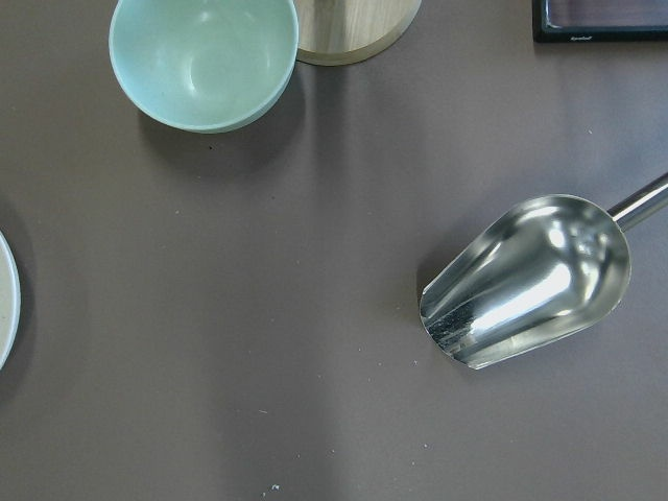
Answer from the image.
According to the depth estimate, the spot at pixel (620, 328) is 36.7 cm from the camera.
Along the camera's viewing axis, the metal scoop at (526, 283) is 35.0 cm out.
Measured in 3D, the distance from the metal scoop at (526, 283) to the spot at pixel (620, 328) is 8.8 cm.
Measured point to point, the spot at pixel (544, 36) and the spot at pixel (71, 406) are 47.4 cm apart.
